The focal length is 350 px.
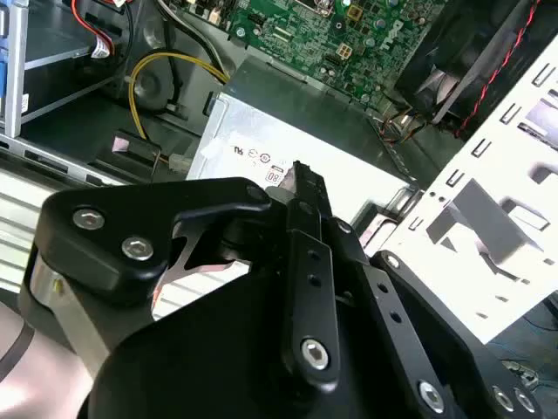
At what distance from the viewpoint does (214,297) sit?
0.079 m

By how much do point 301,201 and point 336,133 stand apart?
0.128m

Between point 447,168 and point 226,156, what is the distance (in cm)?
13.4

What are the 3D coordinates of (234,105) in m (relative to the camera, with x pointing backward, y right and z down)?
(-0.201, -0.025, -0.059)

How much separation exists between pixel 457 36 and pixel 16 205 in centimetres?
30.8

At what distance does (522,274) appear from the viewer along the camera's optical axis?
0.908ft

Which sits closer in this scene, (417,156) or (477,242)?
(417,156)

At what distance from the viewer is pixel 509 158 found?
37.0cm

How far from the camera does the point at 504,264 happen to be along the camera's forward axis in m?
0.273

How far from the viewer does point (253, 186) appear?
0.394 ft

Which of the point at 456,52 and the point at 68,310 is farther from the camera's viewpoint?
the point at 456,52

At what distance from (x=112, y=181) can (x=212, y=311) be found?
178mm

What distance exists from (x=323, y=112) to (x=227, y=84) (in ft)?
0.302

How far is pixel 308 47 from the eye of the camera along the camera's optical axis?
313mm

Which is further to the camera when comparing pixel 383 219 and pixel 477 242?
pixel 477 242

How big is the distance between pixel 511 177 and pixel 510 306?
22.8 centimetres

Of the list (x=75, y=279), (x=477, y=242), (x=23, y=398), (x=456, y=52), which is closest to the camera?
(x=75, y=279)

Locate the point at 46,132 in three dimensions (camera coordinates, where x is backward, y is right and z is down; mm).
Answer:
(-238, -161, -52)

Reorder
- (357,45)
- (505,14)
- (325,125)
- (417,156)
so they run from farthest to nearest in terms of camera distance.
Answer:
(357,45)
(417,156)
(325,125)
(505,14)

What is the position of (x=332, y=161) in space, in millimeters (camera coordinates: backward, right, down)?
(-218, 34, -28)

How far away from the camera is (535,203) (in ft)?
1.304

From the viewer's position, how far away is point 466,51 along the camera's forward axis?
0.203 m

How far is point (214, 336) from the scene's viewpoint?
0.226 feet
